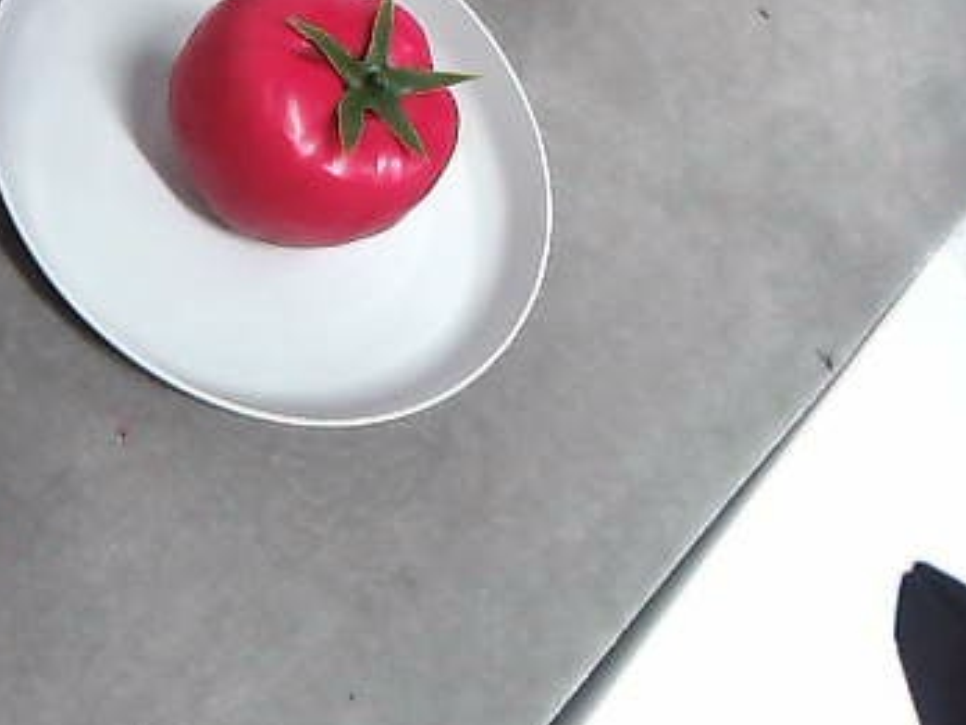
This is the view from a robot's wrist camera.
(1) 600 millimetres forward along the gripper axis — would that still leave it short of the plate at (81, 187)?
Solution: no
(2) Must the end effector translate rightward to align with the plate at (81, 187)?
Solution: no
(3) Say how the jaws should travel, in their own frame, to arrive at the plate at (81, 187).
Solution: left: 104 millimetres, down: 26 millimetres, forward: 249 millimetres
